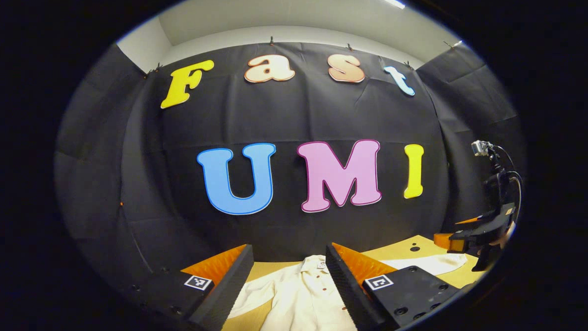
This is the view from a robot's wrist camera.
<question>From this vantage point, how far off is the spot at (158, 156)?</question>
<answer>56.6 centimetres</answer>
<question>Distance of the spot at (243, 188) from the lens?</question>
<answer>59.9 centimetres</answer>
<question>Measure the straight-line distance from the spot at (192, 138) to the spot at (305, 151).</question>
<answer>49.5 centimetres</answer>
<question>How far into the scene is the spot at (192, 138), counting from the camera?</question>
<answer>58.0 centimetres</answer>
<question>Check whether the distance from the camera to the spot at (179, 263) exceeds 28 centimetres. (yes/no)</question>
<answer>yes</answer>
<question>Camera distance of the spot at (351, 174)?</question>
<answer>61.1 centimetres</answer>
<question>camera to the spot at (315, 147) distance pls</question>
<answer>60.7 centimetres</answer>
